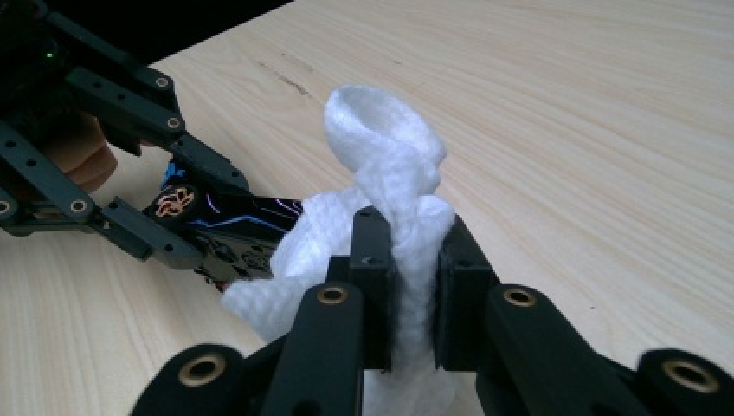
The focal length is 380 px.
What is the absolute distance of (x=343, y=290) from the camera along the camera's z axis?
2.72 inches

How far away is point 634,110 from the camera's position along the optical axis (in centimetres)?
24.2

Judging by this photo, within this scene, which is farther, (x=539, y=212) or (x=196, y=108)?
(x=196, y=108)

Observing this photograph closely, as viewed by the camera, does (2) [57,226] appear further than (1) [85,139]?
No

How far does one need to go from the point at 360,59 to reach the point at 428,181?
0.923ft

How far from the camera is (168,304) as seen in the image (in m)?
0.201

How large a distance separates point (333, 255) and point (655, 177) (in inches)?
8.08

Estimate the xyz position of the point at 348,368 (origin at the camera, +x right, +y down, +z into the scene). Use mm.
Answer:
(-2, 22, 51)

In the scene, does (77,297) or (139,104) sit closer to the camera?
(139,104)

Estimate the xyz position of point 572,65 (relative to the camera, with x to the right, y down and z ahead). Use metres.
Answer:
(0.158, -0.109, 0.286)

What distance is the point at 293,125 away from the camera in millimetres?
292

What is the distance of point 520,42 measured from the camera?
1.051 ft

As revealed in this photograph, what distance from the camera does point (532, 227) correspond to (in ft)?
0.643

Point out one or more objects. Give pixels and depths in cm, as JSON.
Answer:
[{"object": "white wet wipe", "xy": [381, 163], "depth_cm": 9.5}]

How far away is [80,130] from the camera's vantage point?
186 millimetres

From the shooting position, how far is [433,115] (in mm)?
273
